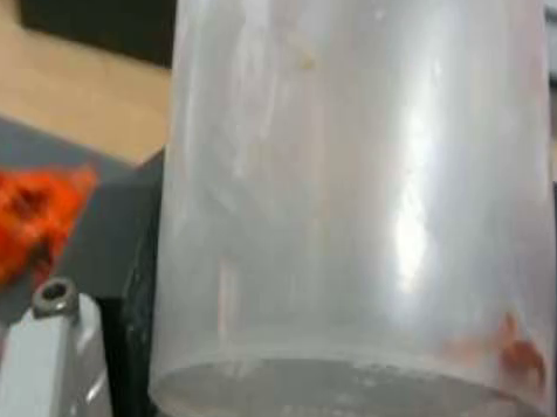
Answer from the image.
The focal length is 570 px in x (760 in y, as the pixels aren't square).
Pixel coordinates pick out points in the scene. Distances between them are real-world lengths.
how far is it the point at (48, 226) to the point at (16, 88)
No need to be exact.
0.24 m
Who's closer to the camera, the point at (16, 226) or the point at (16, 88)?
The point at (16, 226)
Quick one: depth of the point at (48, 226)? No need to be exact.
0.40 m
what is distance between the point at (36, 11) and the point at (16, 226)
No need to be exact.
0.29 m
Find the distance between the point at (36, 11) and the camera. No need to be exact.
0.61 m
